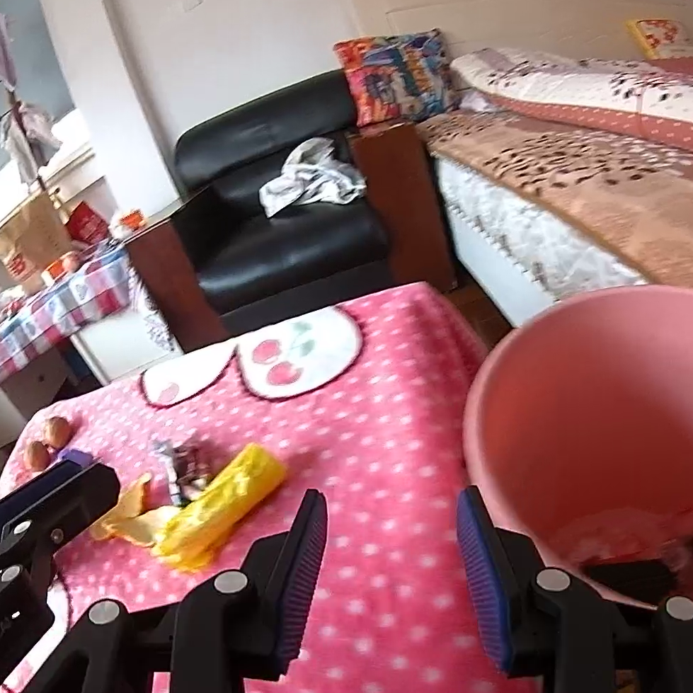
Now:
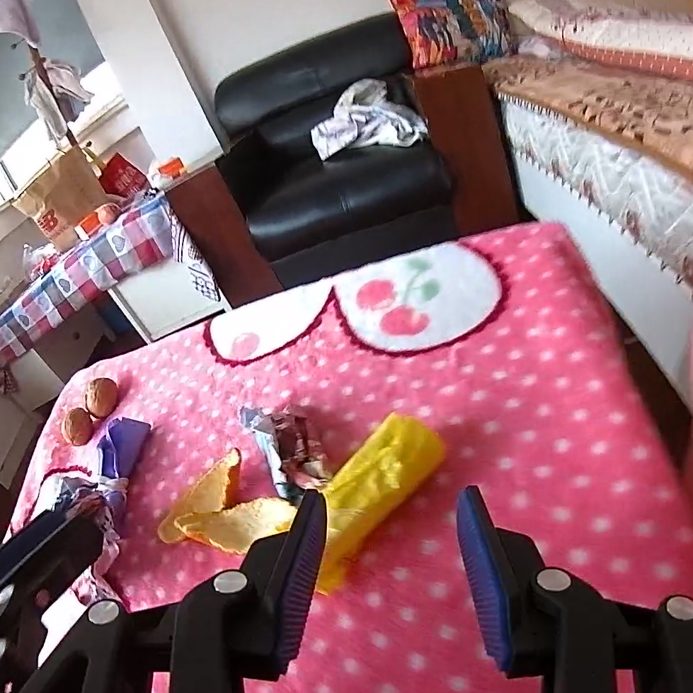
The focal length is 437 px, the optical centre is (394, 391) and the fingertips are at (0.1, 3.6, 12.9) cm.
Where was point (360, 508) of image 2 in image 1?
[217, 508]
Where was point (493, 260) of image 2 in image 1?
[359, 320]
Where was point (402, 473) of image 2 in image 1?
[249, 484]
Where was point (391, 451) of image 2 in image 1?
[243, 469]
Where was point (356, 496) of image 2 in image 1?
[216, 500]
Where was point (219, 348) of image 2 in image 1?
[149, 394]
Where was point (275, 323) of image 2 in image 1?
[192, 374]
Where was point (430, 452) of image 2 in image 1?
[272, 470]
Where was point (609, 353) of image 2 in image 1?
[426, 394]
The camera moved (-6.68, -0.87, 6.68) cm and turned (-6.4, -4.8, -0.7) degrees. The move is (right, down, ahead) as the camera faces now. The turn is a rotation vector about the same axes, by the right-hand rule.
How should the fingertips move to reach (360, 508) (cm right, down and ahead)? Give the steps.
In image 1: (217, 508)
Lens distortion: too large to triangulate
Depth by eye ~ 17.4 cm
Right of the camera = (x - centre x) * depth / focal length = (360 - 394) * 17.4 / 437 = -1.4 cm
Down from the camera = (y - centre y) * depth / focal length = (508 - 391) * 17.4 / 437 = 4.7 cm
Offset = (right, down, depth) - fingertips = (-1.4, 4.7, 17.4) - (0.1, 3.6, 12.9) = (-1.5, 1.1, 4.5) cm
Would closing now pinch that exact spot? no
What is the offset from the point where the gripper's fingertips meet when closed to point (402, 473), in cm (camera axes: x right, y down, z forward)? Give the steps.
In image 1: (249, 484)
Lens distortion: too large to triangulate
Depth by eye ~ 18.1 cm
Right of the camera = (x - centre x) * depth / focal length = (402 - 394) * 18.1 / 437 = 0.3 cm
Down from the camera = (y - centre y) * depth / focal length = (473 - 391) * 18.1 / 437 = 3.4 cm
Offset = (right, down, depth) - fingertips = (0.3, 3.4, 18.1) - (0.1, 3.6, 12.9) = (0.2, -0.2, 5.2) cm
Would closing now pinch that exact spot? no
